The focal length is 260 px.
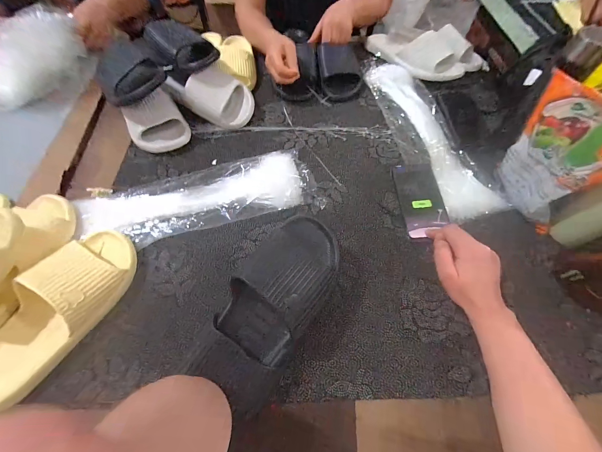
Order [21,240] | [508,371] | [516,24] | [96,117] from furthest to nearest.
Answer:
[516,24]
[96,117]
[21,240]
[508,371]

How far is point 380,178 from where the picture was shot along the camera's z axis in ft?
1.69

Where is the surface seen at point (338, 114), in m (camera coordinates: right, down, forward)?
(0.086, -0.254, 0.598)

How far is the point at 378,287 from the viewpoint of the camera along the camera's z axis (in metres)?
0.41

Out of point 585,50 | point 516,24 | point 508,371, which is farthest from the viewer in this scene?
point 516,24

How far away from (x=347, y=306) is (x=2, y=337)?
1.536 ft

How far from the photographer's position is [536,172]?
1.430 feet

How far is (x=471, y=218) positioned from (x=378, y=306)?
232 mm

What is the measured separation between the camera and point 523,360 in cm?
31.3

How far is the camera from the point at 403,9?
1.97 metres

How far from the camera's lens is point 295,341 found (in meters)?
0.35

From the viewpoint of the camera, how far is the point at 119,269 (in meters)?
0.40

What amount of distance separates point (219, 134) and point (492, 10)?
30.21 inches

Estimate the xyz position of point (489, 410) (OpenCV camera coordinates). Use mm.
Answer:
(237, 232, 329)

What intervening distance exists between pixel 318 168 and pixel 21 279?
0.47 meters

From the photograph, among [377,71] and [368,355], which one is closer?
[368,355]

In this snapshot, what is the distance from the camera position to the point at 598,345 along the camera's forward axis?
37.2cm

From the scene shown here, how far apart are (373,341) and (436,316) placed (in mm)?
104

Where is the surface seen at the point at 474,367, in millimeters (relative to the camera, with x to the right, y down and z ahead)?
(235, 192, 355)

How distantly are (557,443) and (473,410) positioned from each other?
0.251ft

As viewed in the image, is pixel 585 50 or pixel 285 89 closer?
pixel 585 50

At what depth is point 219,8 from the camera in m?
1.48
